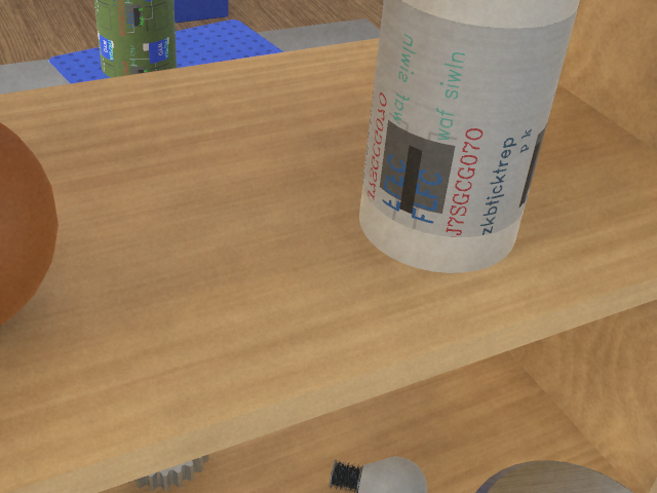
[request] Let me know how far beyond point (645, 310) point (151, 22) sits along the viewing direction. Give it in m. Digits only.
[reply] 0.247
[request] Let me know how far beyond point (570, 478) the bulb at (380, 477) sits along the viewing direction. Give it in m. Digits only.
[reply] 0.082
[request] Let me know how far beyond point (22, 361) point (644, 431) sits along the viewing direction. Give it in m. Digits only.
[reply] 0.163
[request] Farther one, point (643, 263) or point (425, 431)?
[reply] point (425, 431)
